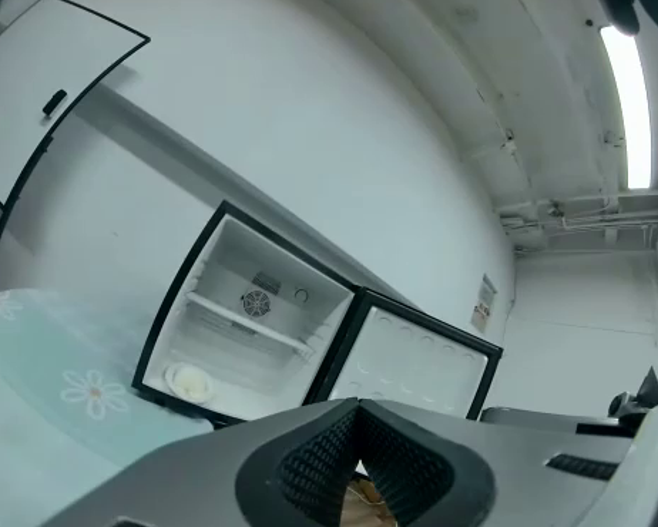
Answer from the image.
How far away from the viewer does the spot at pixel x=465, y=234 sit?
Its depth is about 1668 mm.
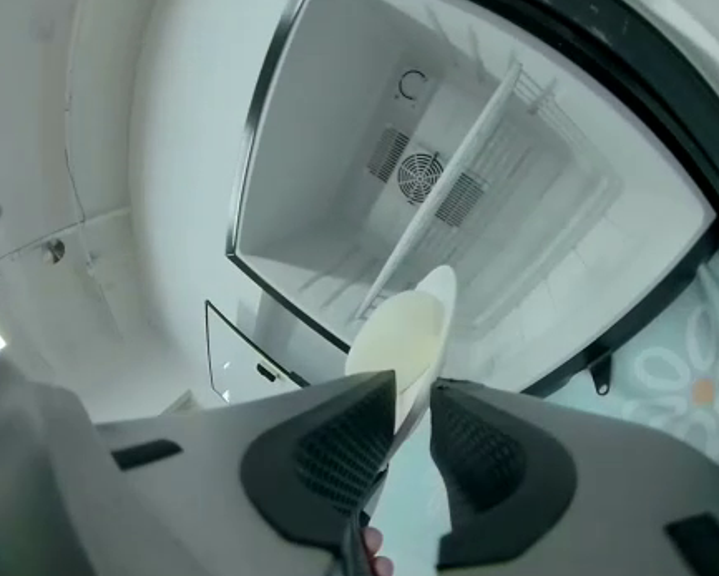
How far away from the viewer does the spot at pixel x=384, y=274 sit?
Its depth is about 315 mm.
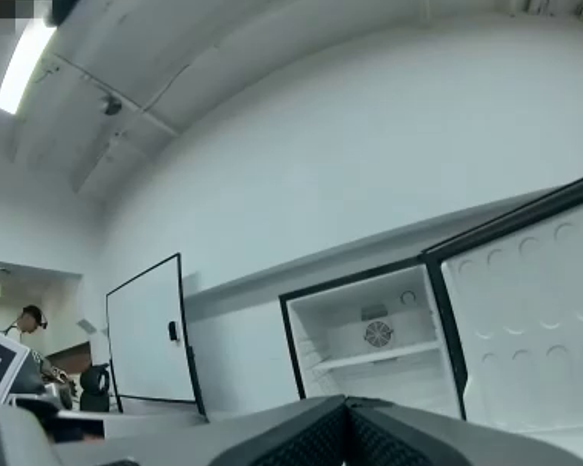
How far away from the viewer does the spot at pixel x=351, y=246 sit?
Its depth is about 1127 mm.
